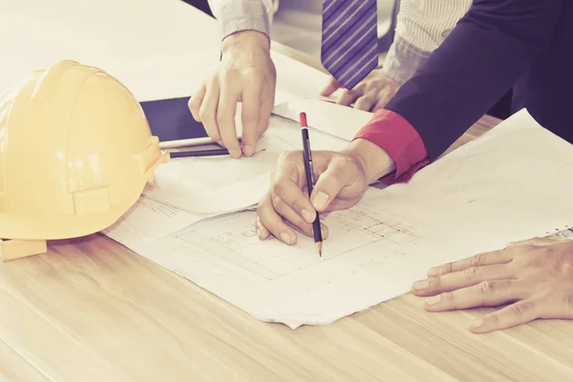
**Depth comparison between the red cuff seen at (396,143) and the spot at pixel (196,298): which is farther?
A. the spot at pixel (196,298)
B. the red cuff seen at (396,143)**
B

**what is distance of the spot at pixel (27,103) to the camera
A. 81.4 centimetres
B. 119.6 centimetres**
B

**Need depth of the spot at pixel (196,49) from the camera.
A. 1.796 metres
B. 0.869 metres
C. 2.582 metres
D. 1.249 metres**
A

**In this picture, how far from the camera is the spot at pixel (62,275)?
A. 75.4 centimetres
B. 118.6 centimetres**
B

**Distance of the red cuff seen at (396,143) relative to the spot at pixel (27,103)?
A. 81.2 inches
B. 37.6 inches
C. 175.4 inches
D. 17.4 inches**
D

